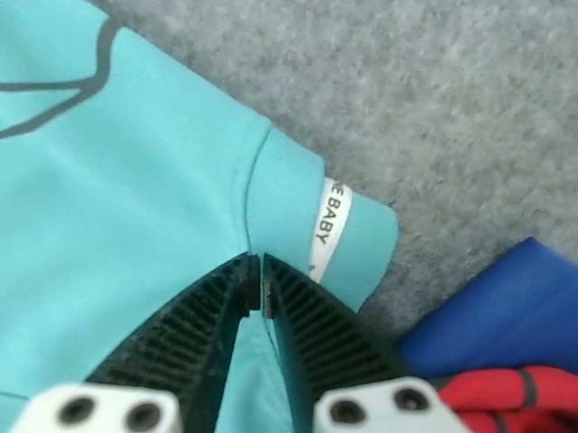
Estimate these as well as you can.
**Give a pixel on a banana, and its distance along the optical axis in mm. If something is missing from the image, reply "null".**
null

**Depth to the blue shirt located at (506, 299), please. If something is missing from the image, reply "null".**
The distance from the camera to the blue shirt located at (506, 299) comes out to 131 mm.

